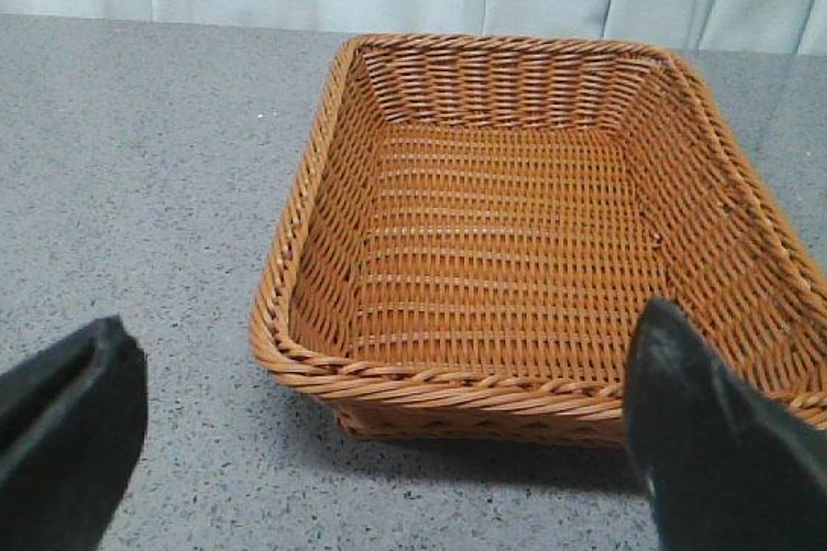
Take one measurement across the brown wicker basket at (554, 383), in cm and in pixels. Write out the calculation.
Actual size ≈ 24.1 cm
Edge pixels: (277, 231), (804, 249)
Apparent size = sqrt((804 - 277)^2 + (249 - 231)^2) = 527 px
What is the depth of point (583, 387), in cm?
26.9
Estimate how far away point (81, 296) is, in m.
0.396
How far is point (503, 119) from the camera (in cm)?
54.6
